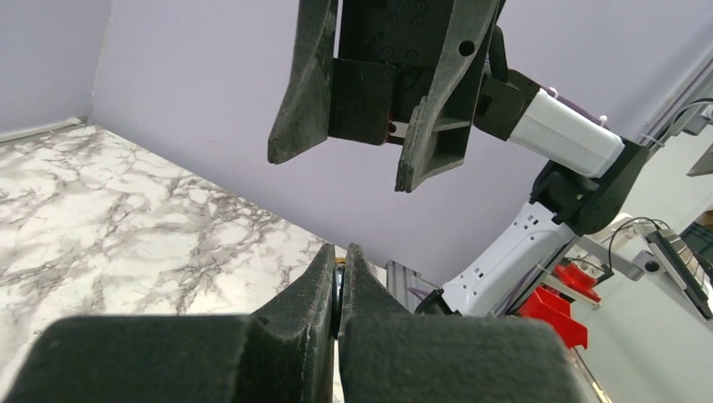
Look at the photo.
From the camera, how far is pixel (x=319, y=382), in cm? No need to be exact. 6
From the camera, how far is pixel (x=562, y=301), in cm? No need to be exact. 103
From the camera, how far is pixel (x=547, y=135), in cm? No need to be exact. 37
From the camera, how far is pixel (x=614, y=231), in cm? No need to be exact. 77
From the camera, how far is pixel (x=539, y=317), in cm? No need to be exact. 94
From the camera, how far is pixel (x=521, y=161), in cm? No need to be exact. 77
